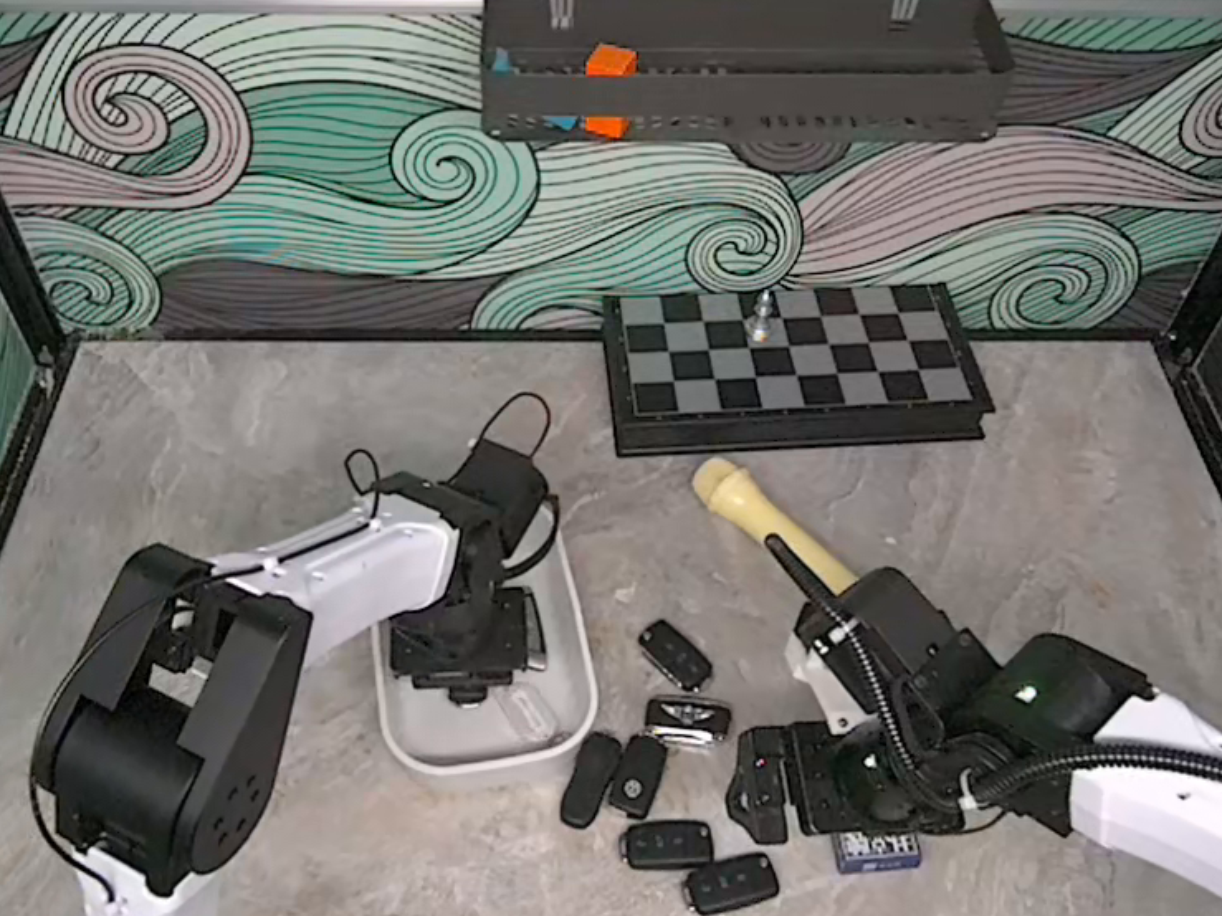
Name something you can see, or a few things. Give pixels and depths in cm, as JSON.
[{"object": "black silver chessboard", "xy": [763, 369], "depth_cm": 115.7}, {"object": "black flip key with ring", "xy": [660, 639], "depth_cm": 99.9}]
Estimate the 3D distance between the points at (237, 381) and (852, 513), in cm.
61.7
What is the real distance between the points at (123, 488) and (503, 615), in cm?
42.9
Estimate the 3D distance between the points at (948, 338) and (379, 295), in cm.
57.3
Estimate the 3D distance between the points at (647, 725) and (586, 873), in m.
0.125
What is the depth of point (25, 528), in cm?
108.5
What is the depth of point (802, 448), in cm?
113.8
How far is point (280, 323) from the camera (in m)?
1.275
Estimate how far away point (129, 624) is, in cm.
54.7
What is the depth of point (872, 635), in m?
0.624
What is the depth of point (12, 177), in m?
1.137
